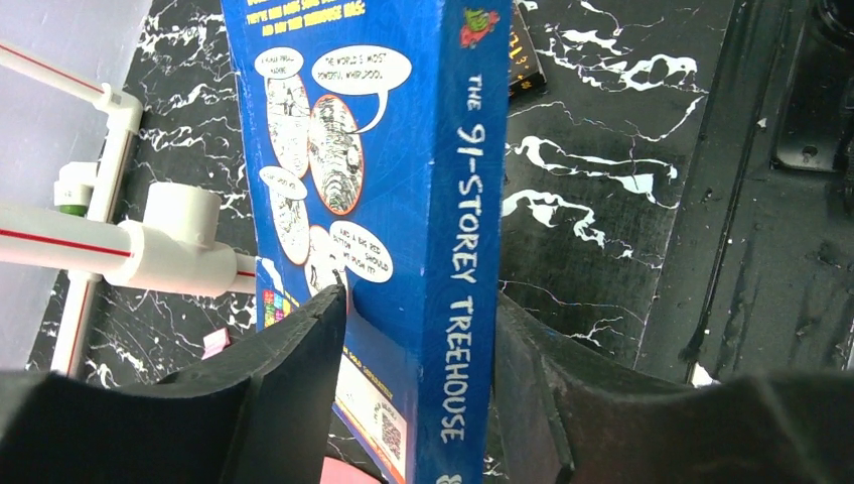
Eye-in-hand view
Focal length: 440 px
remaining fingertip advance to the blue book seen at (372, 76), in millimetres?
~28 mm.
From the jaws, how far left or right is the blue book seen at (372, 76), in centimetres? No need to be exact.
Left by 1 cm.
